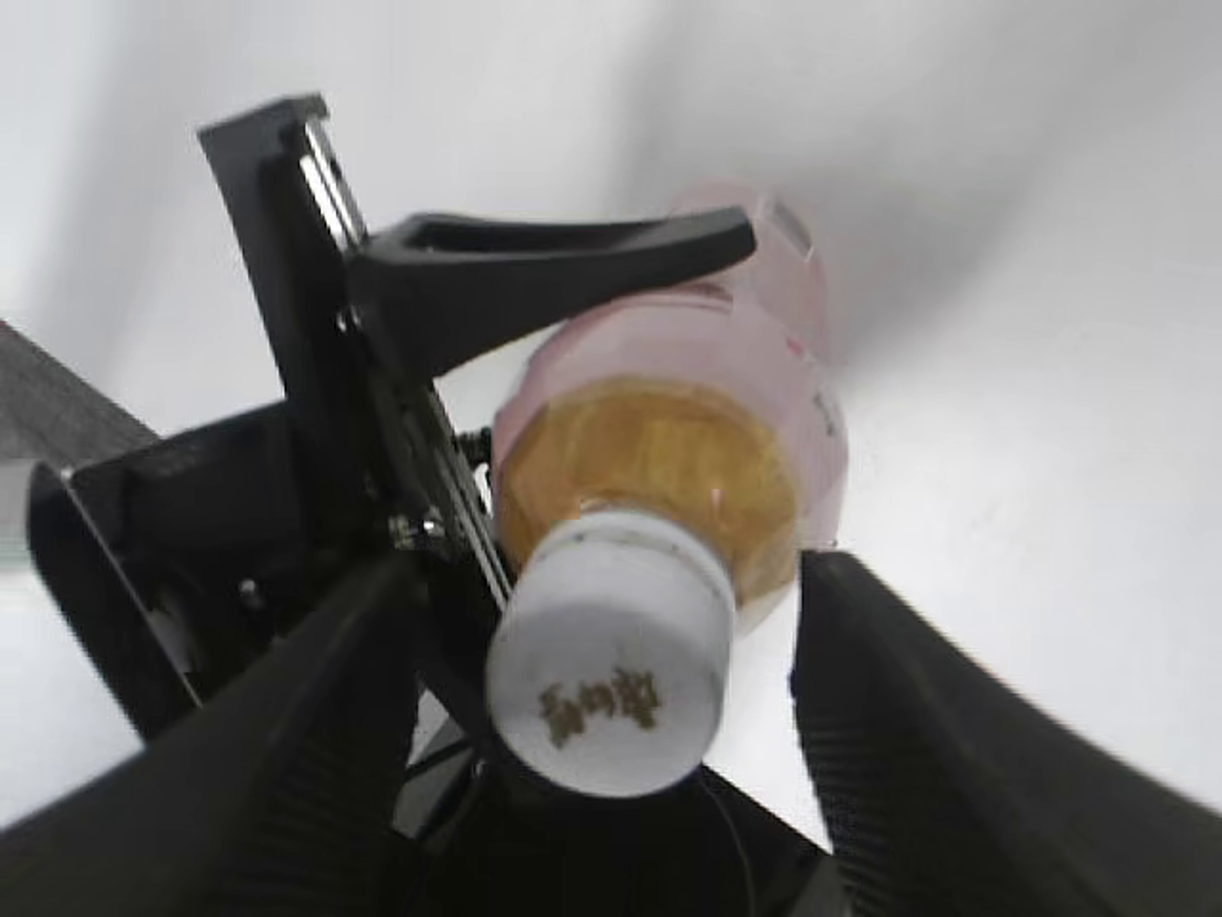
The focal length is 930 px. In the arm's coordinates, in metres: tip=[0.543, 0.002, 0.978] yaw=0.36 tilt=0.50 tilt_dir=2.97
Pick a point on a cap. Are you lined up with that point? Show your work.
Cap: at (608, 652)
Going straight down, the gripper lands at: (606, 620)
Error right in the picture ≈ 0.008 m
Error up in the picture ≈ 0.004 m
Picture right, in the arm's axes = (cos(yaw), sin(yaw)) = (cos(0.36), sin(0.36)) = (0.936, 0.352)
Picture up, in the arm's axes = (-sin(yaw), cos(yaw)) = (-0.352, 0.936)
Move = error right × picture right + error up × picture up = 0.008 × (0.936, 0.352) + 0.004 × (-0.352, 0.936) = (0.006, 0.007) m
New position = tip + move = (0.543, 0.002) + (0.006, 0.007) = (0.549, 0.009) m
Length of the move = √(0.006² + 0.007²) = 0.009 m
Lined up (within 0.02 m)? 0.009 < 0.02, so yes
